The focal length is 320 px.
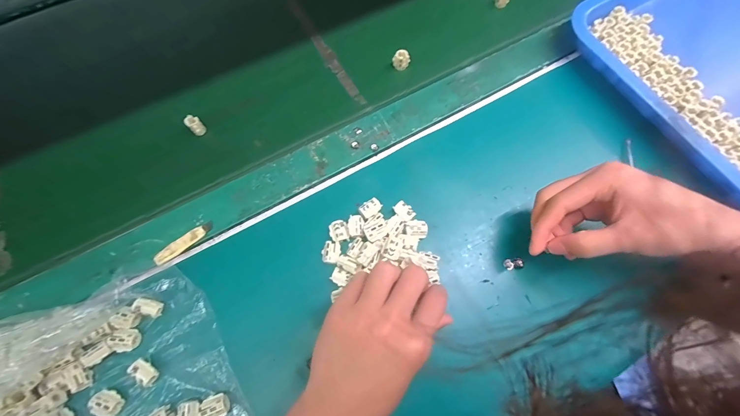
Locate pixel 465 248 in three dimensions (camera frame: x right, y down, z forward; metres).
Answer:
(0.101, 0.042, 0.334)

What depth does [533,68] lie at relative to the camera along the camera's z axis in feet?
1.34

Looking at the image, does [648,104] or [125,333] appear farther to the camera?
[648,104]

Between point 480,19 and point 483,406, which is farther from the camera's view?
point 480,19

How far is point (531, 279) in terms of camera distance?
1.054ft

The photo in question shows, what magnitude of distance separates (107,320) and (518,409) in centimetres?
36.9

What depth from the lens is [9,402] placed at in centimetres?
24.7

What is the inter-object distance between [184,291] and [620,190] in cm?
39.0

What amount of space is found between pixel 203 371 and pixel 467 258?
0.27 m

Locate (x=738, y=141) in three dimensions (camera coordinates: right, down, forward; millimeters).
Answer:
(405, -73, 349)

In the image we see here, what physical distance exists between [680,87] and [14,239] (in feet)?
2.44

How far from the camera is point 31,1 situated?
415 millimetres

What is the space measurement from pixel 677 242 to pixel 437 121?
9.76 inches

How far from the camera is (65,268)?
0.31 m

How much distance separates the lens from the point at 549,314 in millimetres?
307

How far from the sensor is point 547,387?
0.28m

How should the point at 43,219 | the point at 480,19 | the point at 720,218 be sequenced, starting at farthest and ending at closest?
the point at 480,19
the point at 43,219
the point at 720,218

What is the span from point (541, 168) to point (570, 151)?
0.04 m

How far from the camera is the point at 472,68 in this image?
1.332 feet

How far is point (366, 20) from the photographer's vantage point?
1.563 ft

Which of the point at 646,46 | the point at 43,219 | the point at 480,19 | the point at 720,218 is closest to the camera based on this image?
the point at 720,218

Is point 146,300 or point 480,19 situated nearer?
point 146,300

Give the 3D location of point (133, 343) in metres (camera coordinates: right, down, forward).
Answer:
(-0.209, 0.120, 0.280)
